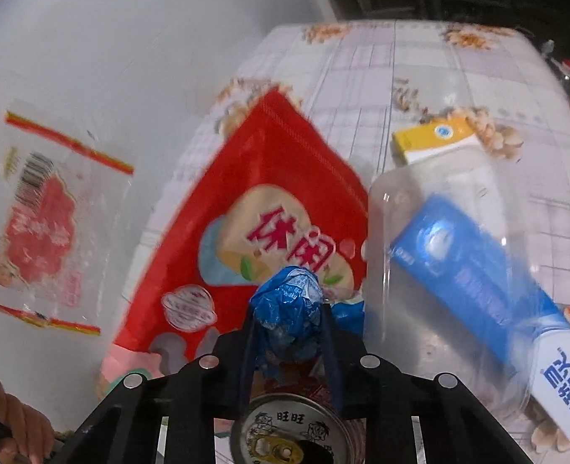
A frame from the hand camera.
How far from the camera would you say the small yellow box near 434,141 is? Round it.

That's 17 cm.

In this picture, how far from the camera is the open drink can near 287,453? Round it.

The open drink can near 287,453 sits about 8 cm away.

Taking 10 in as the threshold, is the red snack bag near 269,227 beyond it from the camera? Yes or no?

No.

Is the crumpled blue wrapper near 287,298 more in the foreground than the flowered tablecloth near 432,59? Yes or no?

Yes.

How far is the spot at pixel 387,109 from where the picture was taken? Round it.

Approximately 25 cm.

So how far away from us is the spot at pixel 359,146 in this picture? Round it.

Close to 24 cm.

